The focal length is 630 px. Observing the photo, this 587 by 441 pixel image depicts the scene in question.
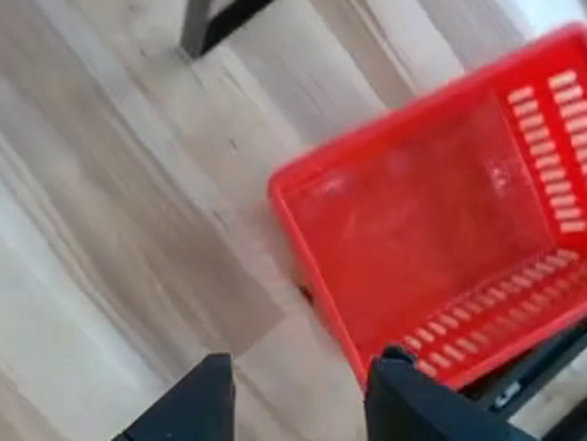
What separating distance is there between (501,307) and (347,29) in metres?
0.152

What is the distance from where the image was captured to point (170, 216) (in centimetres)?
29.0

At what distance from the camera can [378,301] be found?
31.5 centimetres

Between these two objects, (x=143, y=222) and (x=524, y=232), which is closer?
(x=143, y=222)

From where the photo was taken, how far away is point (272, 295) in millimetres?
304

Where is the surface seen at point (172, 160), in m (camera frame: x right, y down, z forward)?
(-0.057, -0.027, 0.290)

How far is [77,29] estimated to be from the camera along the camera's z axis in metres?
0.278

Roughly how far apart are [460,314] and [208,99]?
0.528 feet

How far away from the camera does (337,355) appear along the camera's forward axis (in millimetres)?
313

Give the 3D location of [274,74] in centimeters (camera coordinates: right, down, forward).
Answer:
(-1.0, -6.9, 30.2)

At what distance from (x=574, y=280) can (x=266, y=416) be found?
0.525 feet

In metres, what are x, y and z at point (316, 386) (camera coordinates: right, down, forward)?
(0.011, 0.083, 0.310)

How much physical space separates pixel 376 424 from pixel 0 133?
23.5 cm

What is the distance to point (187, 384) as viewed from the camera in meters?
0.088

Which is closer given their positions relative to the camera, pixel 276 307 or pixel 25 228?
pixel 25 228

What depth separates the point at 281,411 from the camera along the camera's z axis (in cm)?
30.6

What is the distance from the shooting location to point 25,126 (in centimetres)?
27.2

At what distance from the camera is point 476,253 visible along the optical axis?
0.328 meters

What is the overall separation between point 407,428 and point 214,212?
0.724ft

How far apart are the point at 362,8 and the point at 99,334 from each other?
0.656ft
